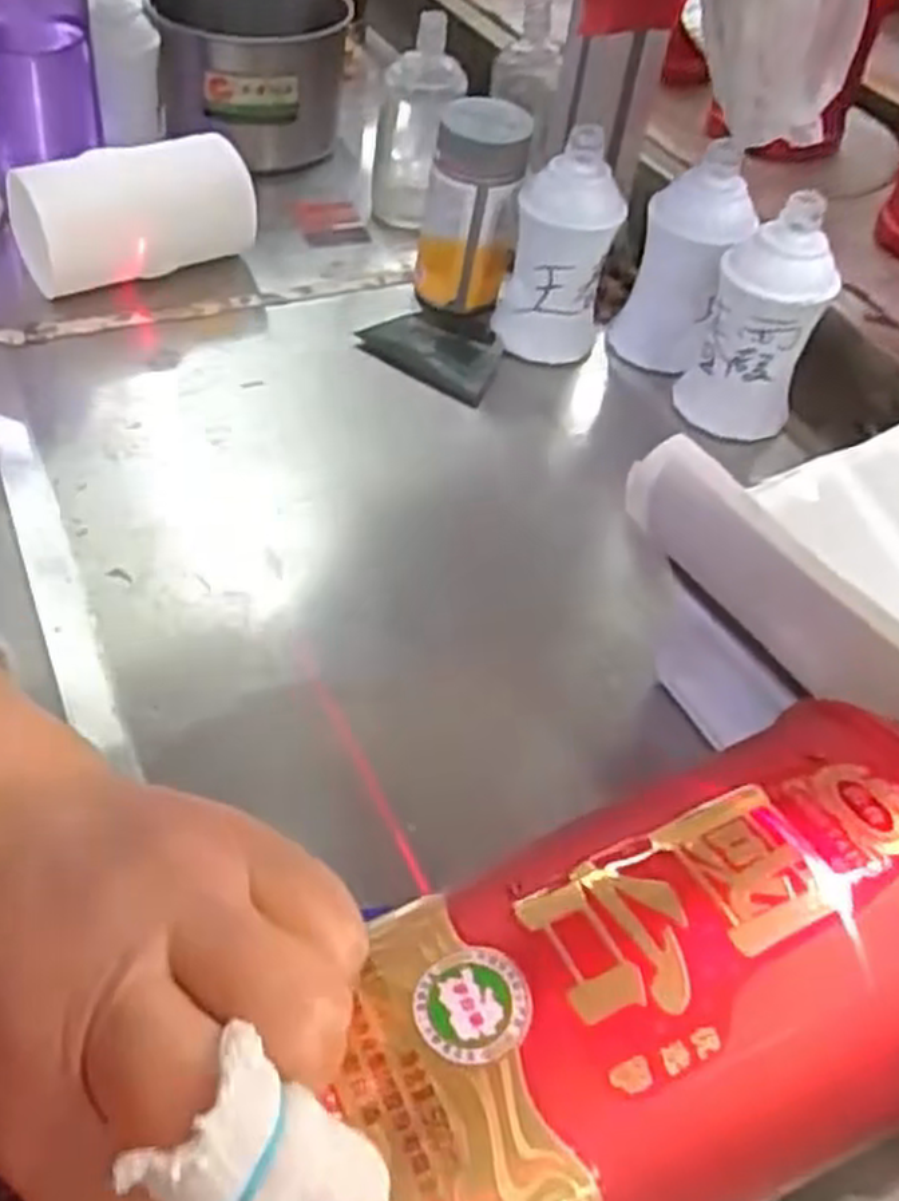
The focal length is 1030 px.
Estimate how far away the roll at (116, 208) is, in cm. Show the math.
Endpoints: (12, 238), (253, 187)
Actual span ≈ 14.4 cm
Span in pixels = √((253 - 12)² + (238 - 187)²) = 246 px
Distance from the camera = focal length · actual span / span in pixels = 1030 · 14.4 / 246 = 60.3 cm
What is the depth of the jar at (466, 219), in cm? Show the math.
Endpoints: (492, 97), (454, 317)
Actual span ≈ 12.6 cm
Span in pixels = √((492 - 454)² + (317 - 97)²) = 223 px
Distance from the camera = focal length · actual span / span in pixels = 1030 · 12.6 / 223 = 58.2 cm
